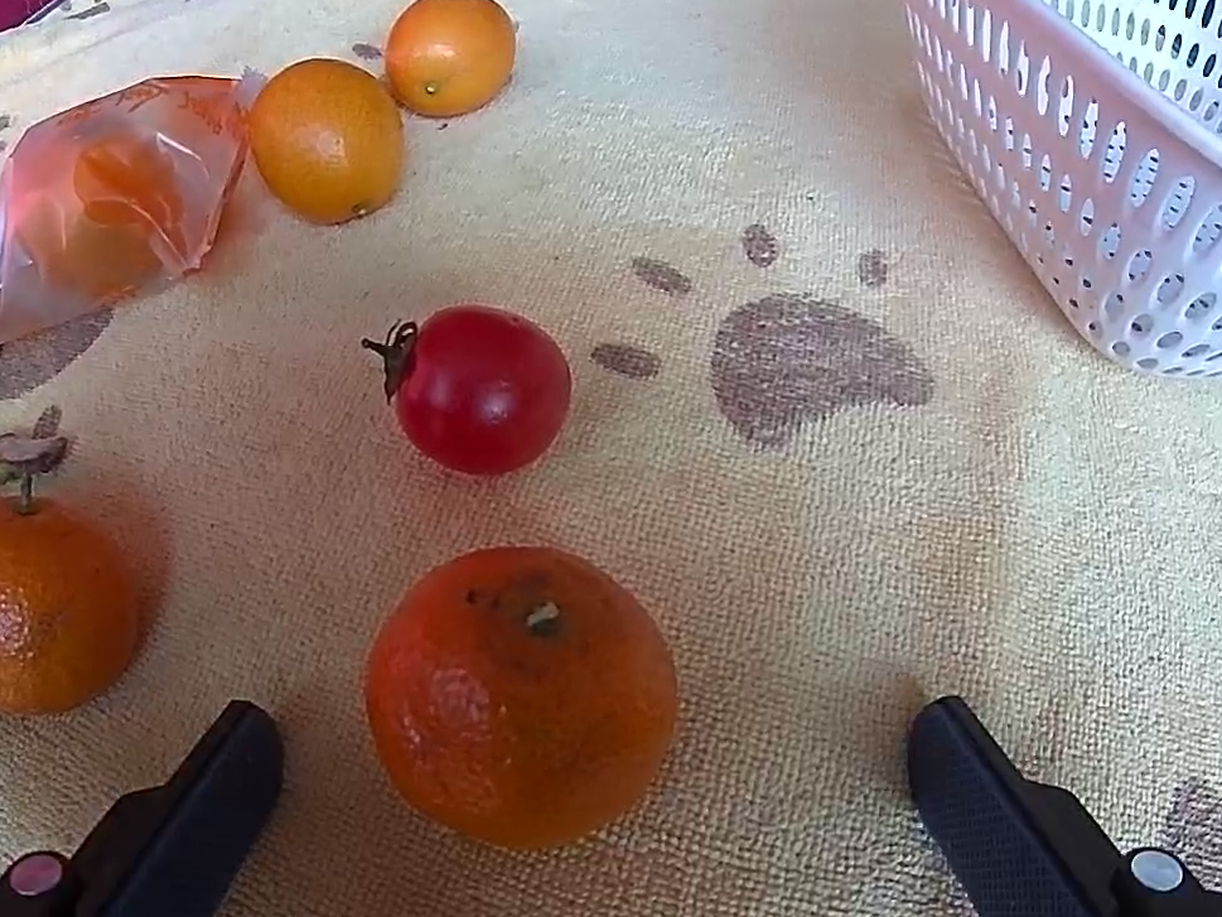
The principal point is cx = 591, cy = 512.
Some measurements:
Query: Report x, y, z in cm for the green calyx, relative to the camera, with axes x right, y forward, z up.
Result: (-3.1, 12.6, 2.3)
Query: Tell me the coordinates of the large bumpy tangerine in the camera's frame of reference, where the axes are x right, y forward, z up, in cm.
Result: (-0.7, 8.4, -2.2)
